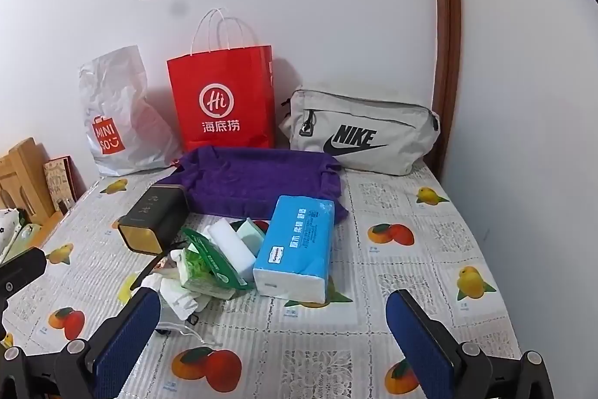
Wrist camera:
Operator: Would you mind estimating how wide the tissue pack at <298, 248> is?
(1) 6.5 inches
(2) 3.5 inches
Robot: (2)
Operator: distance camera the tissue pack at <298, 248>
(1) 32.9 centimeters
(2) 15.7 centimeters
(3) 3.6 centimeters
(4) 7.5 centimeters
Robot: (1)
